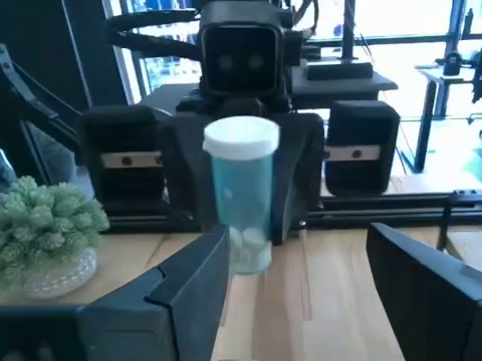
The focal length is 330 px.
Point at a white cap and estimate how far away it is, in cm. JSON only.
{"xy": [240, 136], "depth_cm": 11.7}
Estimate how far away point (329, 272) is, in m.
0.436
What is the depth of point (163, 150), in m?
0.183
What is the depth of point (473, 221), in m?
0.512
